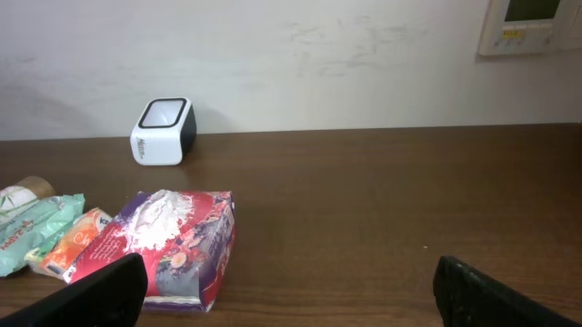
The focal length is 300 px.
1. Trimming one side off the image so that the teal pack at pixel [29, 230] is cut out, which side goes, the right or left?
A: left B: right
A
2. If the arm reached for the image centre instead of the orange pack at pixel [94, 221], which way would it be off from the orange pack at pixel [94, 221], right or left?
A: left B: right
B
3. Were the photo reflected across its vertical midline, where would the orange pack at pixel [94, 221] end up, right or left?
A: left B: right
B
